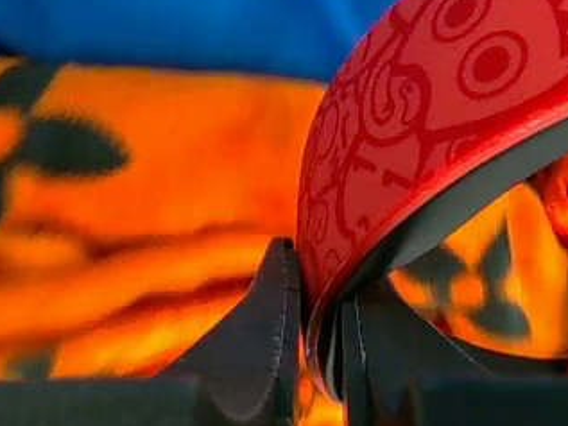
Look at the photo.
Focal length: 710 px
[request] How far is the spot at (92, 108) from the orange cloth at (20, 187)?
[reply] Around 2.3 centimetres
